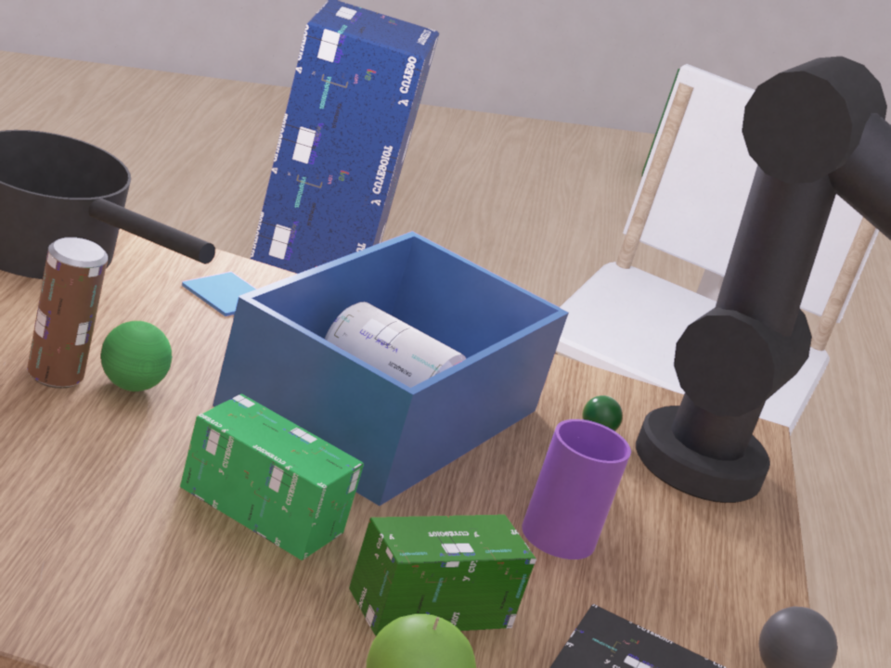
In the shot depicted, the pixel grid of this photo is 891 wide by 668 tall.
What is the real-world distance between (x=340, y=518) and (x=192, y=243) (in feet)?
1.11

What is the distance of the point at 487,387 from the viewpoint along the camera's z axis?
1.58 metres

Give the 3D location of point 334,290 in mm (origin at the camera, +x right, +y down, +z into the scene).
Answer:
(-112, -43, 1651)

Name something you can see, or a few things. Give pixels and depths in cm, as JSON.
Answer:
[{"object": "ball", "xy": [135, 355], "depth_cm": 150.8}]

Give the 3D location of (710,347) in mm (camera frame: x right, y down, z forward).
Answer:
(261, 13, 1614)

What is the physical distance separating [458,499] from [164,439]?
0.28 m

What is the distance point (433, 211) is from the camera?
425.6 centimetres

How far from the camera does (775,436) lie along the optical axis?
1.83 m

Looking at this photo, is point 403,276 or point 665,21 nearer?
point 403,276

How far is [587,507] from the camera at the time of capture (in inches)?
57.88

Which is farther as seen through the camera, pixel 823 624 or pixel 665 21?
pixel 665 21

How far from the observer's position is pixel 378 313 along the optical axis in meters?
1.64

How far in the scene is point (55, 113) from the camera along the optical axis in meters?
4.15

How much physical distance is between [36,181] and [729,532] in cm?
84.2

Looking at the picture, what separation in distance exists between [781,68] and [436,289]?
12.853 ft

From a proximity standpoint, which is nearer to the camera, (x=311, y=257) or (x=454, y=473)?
(x=454, y=473)

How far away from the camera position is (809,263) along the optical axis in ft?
5.22

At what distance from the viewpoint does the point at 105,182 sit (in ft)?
5.89
